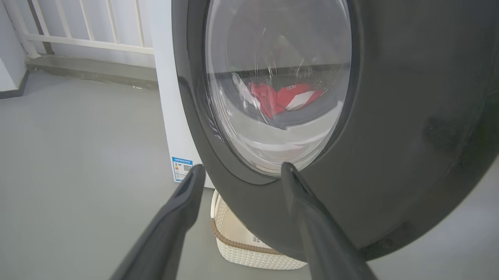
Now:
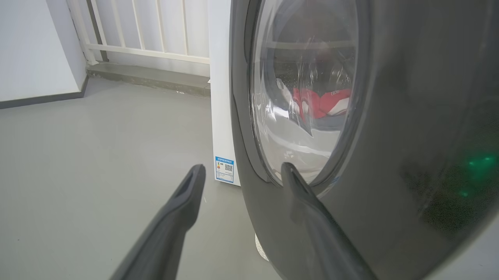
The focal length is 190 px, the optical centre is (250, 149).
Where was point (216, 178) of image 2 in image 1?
[175, 179]
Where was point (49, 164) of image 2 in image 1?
out of view
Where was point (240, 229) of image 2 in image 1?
[202, 233]
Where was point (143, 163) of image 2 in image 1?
[92, 168]
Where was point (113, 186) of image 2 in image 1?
[55, 197]
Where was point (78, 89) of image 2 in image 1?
[16, 87]
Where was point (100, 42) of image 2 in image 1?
[41, 33]
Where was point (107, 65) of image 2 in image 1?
[52, 58]
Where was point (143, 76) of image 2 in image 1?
[93, 70]
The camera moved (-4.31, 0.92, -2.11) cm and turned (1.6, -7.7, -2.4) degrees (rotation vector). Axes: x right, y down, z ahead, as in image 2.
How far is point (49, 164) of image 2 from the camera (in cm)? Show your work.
In image 1: out of view, so can't triangulate
Depth by eye ≈ 61.5 cm
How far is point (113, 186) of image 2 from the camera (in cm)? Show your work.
In image 1: (55, 197)
Lens distortion: too large to triangulate
Depth by eye ≈ 58.8 cm
